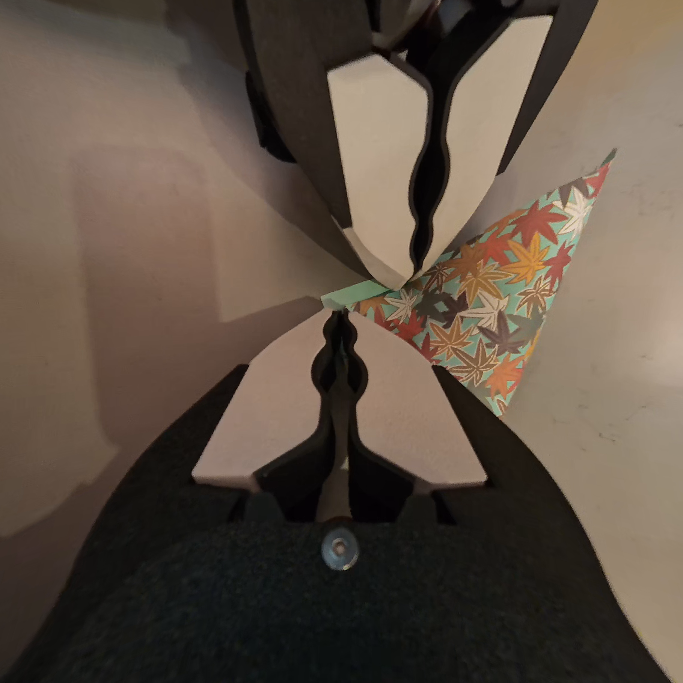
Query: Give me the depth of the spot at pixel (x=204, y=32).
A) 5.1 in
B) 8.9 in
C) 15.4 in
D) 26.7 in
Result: A
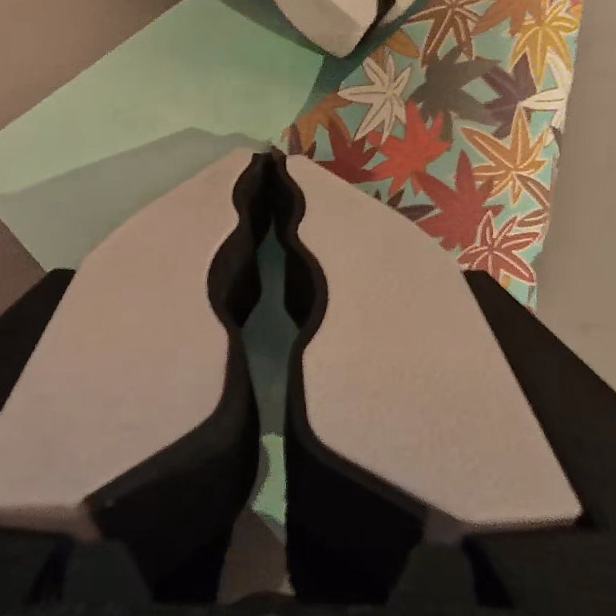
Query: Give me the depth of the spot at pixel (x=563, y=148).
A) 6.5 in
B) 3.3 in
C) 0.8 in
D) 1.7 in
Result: A
